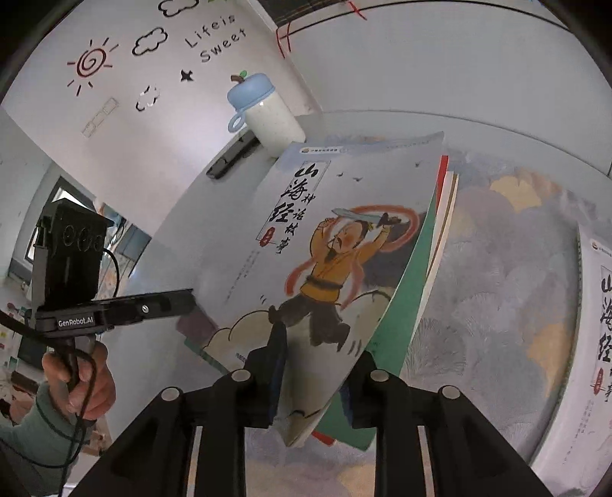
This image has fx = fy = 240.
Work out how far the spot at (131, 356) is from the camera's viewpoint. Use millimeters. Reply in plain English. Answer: 289 mm or so.
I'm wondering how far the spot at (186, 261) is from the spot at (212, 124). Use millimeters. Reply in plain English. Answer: Best guess: 1237 mm.
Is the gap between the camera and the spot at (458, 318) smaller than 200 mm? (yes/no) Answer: Yes
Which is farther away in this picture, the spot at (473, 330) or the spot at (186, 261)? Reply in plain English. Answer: The spot at (186, 261), I'd say.
